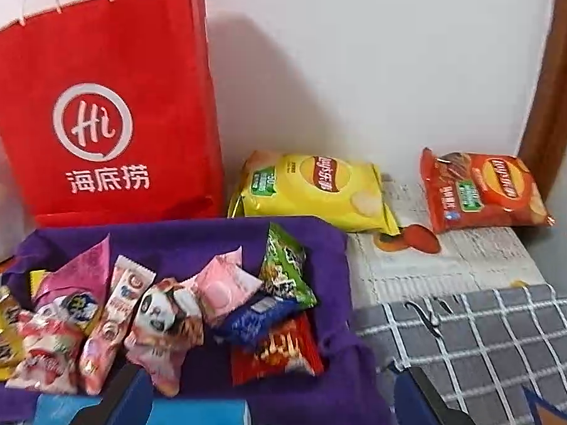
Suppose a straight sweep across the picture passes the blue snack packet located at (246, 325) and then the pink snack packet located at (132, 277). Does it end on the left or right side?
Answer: left
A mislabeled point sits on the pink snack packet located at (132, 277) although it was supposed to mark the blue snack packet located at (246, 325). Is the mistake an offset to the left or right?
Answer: left
